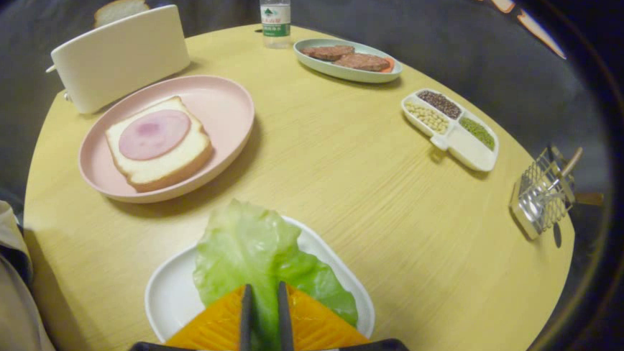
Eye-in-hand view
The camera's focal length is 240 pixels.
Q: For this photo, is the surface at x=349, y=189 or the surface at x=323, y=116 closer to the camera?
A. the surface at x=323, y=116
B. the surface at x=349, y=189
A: B. the surface at x=349, y=189
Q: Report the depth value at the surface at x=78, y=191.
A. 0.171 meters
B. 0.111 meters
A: A. 0.171 meters
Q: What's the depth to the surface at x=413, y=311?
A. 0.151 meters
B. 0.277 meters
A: A. 0.151 meters
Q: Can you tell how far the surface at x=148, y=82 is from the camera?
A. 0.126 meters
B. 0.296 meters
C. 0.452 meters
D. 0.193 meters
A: B. 0.296 meters
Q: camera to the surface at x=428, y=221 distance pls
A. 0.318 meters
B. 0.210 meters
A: B. 0.210 meters
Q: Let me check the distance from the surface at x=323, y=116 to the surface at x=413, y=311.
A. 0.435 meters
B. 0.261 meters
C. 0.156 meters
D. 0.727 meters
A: B. 0.261 meters
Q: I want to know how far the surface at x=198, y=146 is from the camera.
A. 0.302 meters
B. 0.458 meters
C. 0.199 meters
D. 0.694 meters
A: C. 0.199 meters
